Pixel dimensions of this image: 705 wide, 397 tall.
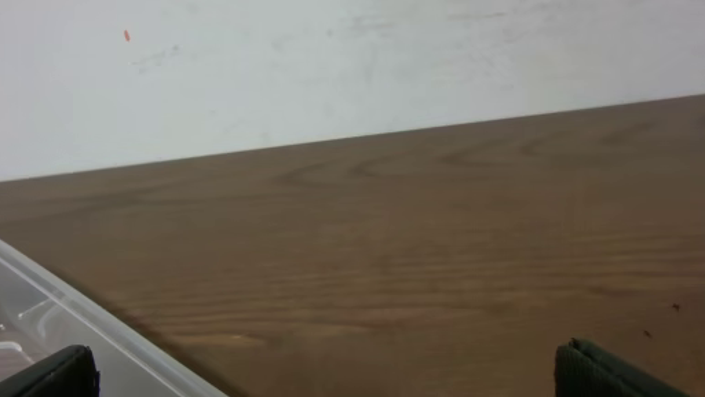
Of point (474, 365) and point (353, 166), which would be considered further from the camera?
point (353, 166)

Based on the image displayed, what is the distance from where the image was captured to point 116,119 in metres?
0.567

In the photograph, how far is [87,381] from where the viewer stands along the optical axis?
3.50 inches

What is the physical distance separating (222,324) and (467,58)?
0.443 m

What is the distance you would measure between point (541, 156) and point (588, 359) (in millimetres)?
479

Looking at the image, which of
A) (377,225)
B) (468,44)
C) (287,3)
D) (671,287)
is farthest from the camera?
(468,44)

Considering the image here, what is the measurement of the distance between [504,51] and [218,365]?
0.503 m

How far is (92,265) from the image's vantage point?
0.413m

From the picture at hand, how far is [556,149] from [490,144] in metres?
0.076

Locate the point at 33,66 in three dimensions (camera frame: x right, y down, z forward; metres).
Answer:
(-0.384, -0.158, 0.525)

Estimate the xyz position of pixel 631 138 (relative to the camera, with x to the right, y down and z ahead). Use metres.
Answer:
(0.337, -0.072, 0.548)

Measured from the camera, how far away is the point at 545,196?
452mm

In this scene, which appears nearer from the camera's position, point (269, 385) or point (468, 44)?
point (269, 385)

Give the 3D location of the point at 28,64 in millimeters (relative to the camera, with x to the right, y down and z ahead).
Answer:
(-389, -161, 522)

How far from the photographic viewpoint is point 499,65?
1.939ft

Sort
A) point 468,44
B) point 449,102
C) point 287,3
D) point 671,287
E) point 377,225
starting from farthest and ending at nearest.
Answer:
point 449,102
point 468,44
point 287,3
point 377,225
point 671,287

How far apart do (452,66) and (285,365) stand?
438 millimetres

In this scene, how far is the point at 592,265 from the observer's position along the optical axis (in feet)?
1.182

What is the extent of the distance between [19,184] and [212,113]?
0.278 meters

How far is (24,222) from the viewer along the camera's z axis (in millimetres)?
494

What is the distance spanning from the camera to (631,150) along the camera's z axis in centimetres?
52.0

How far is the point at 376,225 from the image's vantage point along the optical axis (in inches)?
17.02

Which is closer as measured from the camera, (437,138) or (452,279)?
(452,279)
